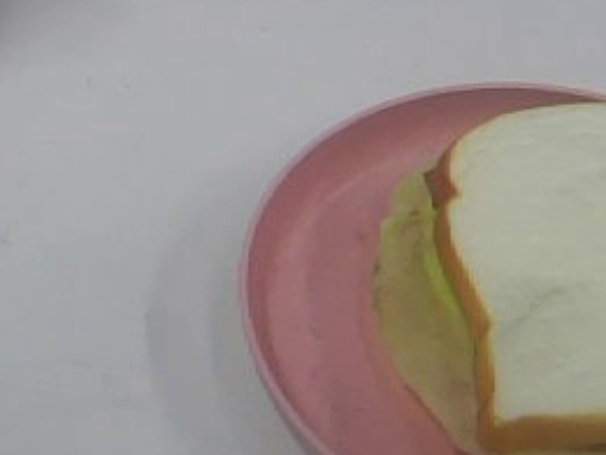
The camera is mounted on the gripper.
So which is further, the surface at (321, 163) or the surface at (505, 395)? The surface at (321, 163)
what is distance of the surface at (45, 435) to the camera Roughly 40.2 cm
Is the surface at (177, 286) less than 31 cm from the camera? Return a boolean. False
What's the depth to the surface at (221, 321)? Roughly 44.0 cm
